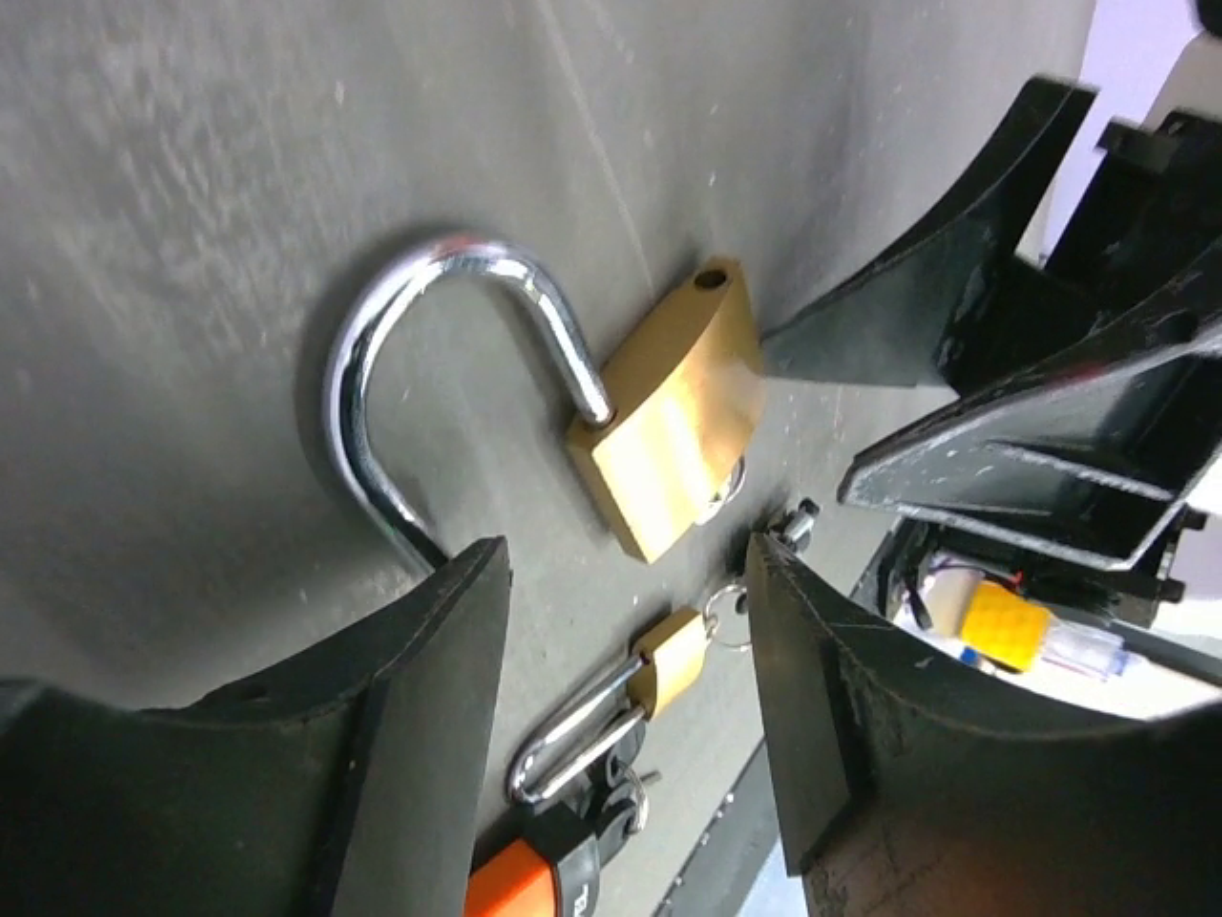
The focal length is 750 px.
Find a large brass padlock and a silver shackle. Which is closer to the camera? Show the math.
Large brass padlock: at (684, 381), depth ≈ 18.0 cm
Silver shackle: at (455, 256), depth ≈ 13.2 cm
Compare the depths: 13.2 < 18.0
Closer to the camera: silver shackle
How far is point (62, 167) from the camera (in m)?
0.08
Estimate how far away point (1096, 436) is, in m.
0.18
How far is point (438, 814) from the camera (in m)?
0.09
